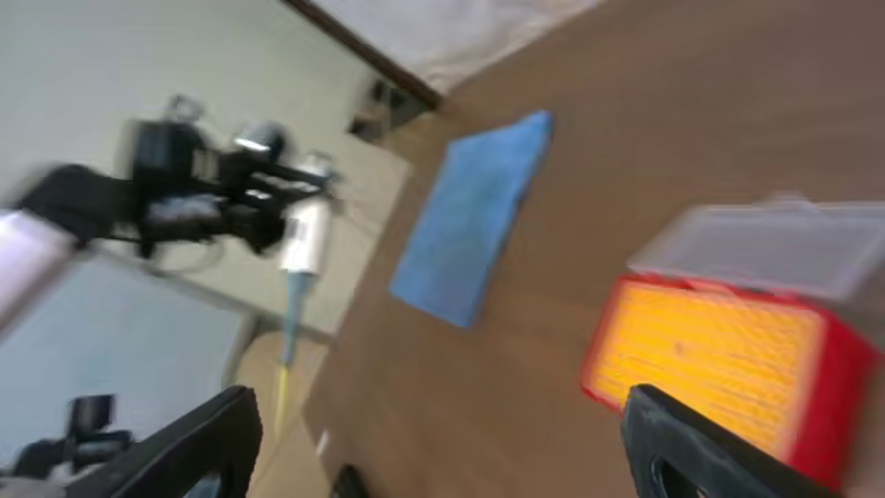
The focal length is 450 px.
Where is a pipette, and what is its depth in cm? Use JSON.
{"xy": [306, 242], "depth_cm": 43.9}
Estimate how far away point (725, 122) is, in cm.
36.5
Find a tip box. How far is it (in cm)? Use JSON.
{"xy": [726, 367], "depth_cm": 23.3}
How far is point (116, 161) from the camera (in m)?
1.507
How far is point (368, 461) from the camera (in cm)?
63.6
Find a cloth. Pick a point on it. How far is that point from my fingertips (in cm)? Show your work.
Where the fingertips would meet: at (441, 412), depth ≈ 9.7 cm
Cloth: at (470, 220), depth ≈ 66.7 cm
Ahead = object depth - fingertip depth = 66.7 - 9.7 = 57.0 cm
Right of the fingertips ≈ 4.5 cm
Down from the fingertips ≈ -8.0 cm
Distance = sqrt(ahead^2 + right^2 + down^2) = sqrt(57.0^2 + 4.5^2 + (-8.0)^2) = 57.7 cm
